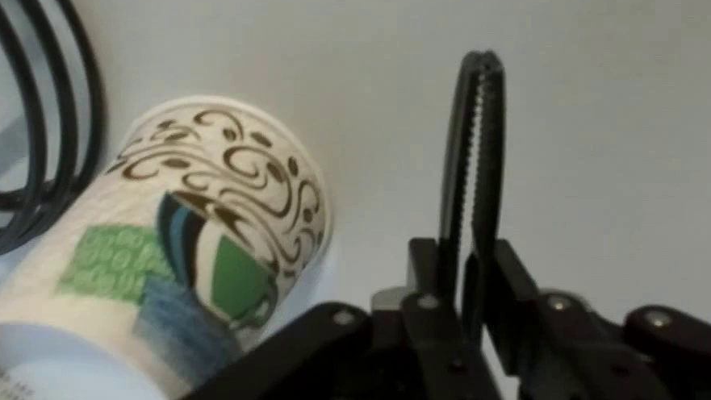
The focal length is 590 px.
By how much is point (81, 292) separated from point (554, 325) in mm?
105

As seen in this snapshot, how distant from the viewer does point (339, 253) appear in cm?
24.3

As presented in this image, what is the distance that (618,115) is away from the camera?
201mm

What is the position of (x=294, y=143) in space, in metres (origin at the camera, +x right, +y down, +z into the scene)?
(-0.023, -0.021, 0.221)

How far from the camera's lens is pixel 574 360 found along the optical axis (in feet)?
0.334

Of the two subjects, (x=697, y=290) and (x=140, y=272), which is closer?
(x=140, y=272)

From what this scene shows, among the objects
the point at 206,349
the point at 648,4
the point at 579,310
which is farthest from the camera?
the point at 648,4

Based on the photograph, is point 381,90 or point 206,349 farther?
point 381,90

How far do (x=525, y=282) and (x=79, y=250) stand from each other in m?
0.110

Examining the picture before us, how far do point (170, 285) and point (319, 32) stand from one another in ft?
0.339

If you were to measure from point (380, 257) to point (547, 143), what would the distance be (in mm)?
78

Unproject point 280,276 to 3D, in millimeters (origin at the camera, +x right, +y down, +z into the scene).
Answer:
(-24, 25, 190)

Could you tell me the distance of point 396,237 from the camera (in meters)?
0.235

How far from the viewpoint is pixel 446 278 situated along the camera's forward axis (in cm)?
14.6

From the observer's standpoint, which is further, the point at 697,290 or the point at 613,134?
the point at 697,290

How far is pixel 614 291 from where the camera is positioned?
23.2 centimetres

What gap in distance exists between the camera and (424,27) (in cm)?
19.8

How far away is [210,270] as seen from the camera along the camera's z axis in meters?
0.158

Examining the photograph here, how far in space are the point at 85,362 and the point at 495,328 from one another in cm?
10.3

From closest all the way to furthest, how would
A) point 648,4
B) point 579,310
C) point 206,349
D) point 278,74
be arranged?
point 579,310, point 206,349, point 648,4, point 278,74

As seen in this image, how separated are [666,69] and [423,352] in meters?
0.144

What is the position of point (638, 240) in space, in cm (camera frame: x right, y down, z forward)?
(10.5, 1.5, 22.0)

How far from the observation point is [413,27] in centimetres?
19.9
